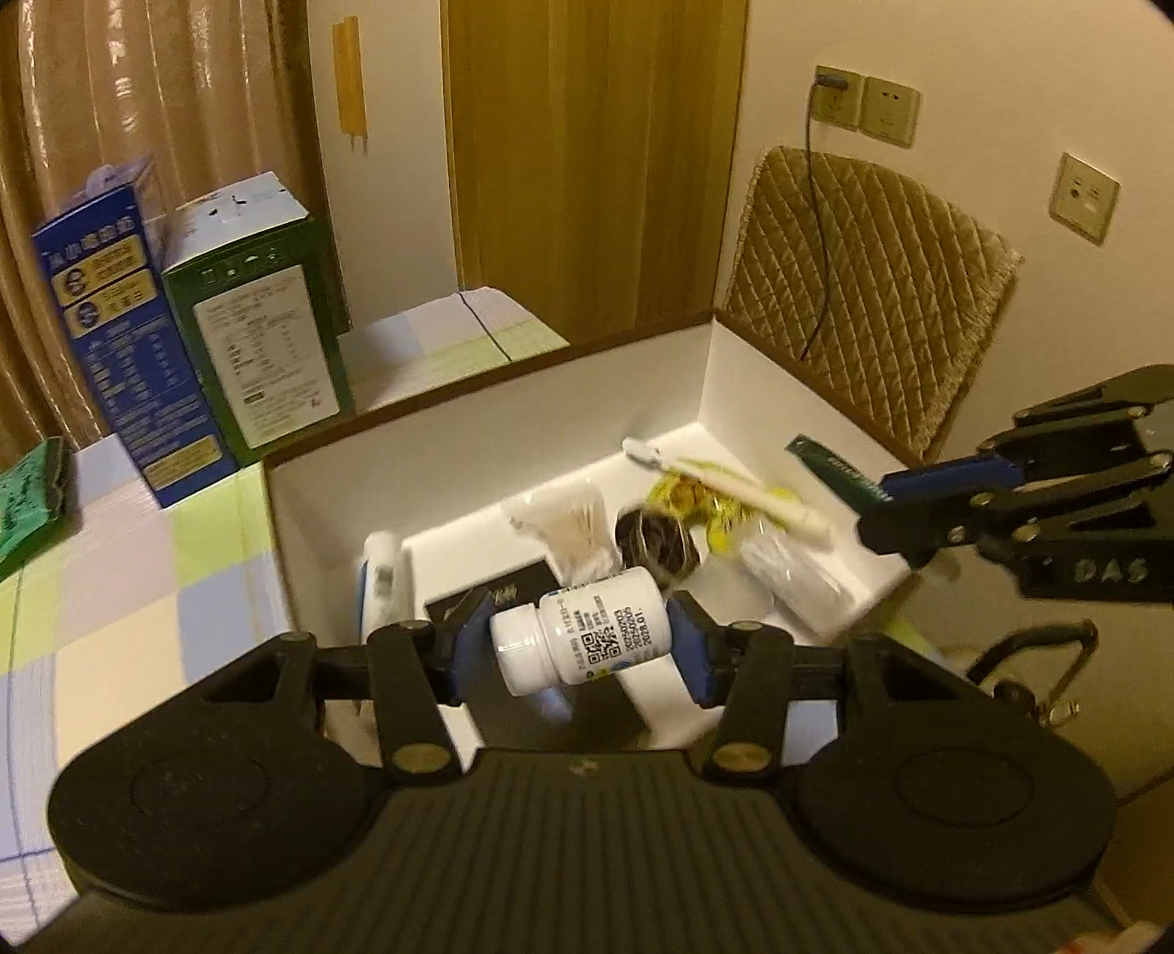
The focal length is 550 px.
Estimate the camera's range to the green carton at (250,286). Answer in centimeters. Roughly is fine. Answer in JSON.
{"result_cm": 34}
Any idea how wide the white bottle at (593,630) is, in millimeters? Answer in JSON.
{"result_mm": 25}
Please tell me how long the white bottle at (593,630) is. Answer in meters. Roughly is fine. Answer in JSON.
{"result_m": 0.05}
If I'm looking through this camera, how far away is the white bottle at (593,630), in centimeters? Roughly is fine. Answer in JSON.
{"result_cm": 14}
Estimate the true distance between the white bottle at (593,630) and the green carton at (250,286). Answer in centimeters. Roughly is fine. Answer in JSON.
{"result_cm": 37}
